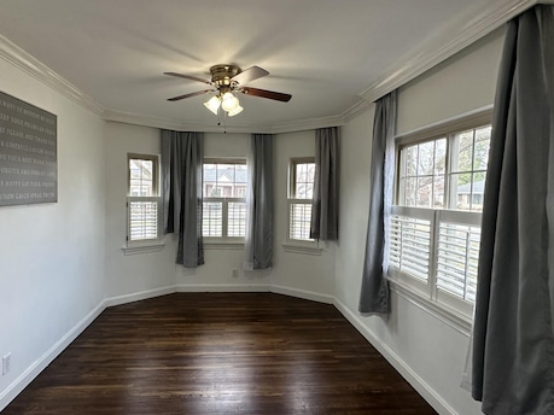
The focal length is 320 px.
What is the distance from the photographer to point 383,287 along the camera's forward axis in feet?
10.2

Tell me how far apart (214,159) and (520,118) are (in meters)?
3.83

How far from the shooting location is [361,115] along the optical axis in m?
3.75

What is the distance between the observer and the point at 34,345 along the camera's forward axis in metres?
2.43

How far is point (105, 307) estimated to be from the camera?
393 centimetres

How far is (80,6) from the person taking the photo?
5.28ft

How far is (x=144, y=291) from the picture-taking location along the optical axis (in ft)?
14.2

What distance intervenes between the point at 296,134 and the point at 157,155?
2019 mm

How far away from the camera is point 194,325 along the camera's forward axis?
11.9 ft

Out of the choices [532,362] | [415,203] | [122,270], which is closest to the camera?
[532,362]

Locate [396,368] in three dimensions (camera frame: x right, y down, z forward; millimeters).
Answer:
(1024, 1416, 2955)

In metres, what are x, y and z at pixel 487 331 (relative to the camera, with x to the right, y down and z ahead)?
(1.04, 0.62, 1.74)

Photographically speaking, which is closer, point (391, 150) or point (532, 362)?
point (532, 362)

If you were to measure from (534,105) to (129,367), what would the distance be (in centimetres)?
330

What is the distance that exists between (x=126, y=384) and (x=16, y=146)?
2006 mm

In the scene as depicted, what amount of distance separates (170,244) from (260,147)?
1.96 metres

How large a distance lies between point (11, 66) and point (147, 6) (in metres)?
1.29

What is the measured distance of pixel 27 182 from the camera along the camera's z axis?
2.24 meters

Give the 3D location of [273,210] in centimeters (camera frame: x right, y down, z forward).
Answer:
(-9, 4, 487)

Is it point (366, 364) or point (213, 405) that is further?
point (366, 364)

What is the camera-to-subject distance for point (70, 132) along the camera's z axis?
9.67 feet

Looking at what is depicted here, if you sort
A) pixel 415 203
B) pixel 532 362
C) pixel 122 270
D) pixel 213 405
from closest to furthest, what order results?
pixel 532 362
pixel 213 405
pixel 415 203
pixel 122 270

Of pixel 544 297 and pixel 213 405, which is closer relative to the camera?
pixel 544 297
